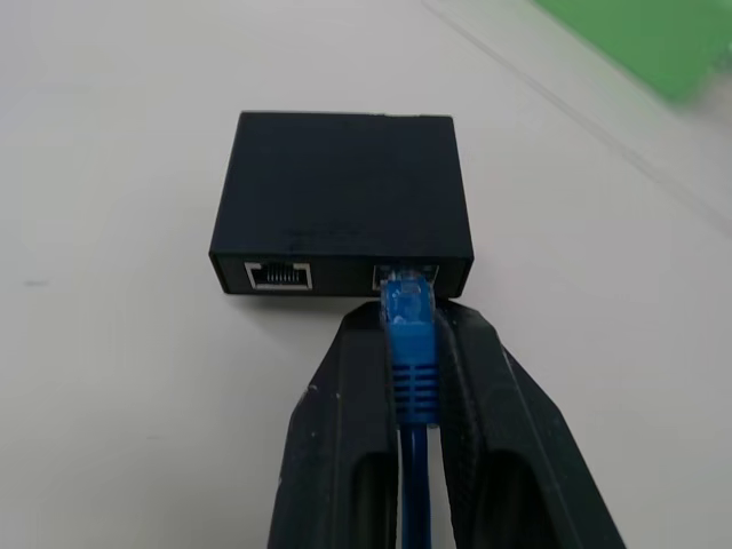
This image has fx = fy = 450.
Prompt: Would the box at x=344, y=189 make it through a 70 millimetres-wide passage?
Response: yep

